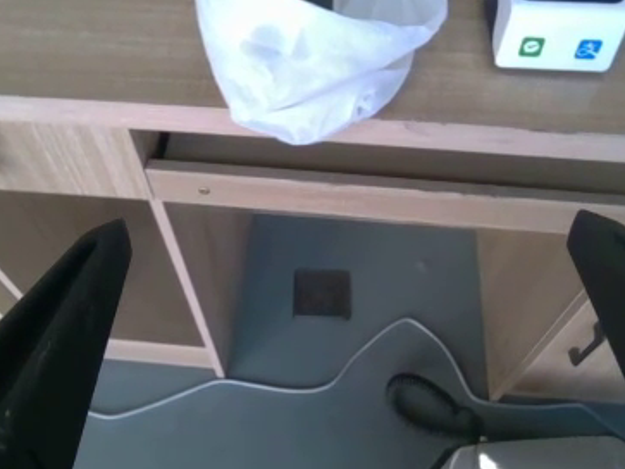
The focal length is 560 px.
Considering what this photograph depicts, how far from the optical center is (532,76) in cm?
49.4

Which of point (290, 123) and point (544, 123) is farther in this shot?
point (544, 123)

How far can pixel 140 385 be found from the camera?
1.048 meters

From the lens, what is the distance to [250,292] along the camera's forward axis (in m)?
1.158

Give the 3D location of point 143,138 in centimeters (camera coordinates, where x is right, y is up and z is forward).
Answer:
(-16.3, 9.1, 54.5)

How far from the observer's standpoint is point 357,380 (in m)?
1.062

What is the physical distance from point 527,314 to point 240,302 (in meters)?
0.545

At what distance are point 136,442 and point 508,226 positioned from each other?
755mm

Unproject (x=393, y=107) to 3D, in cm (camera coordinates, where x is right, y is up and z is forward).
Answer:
(6.4, 10.1, 46.8)

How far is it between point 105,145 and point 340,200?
0.230 meters

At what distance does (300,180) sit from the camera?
0.557m

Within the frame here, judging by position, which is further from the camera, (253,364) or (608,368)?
(253,364)

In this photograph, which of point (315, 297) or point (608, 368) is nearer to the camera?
point (608, 368)

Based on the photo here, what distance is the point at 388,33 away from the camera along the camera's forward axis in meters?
0.419

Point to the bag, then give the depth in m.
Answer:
(312, 25), 0.377 m

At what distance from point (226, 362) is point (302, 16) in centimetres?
79.7

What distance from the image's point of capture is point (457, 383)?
1061mm

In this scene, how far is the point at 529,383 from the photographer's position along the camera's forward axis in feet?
3.113
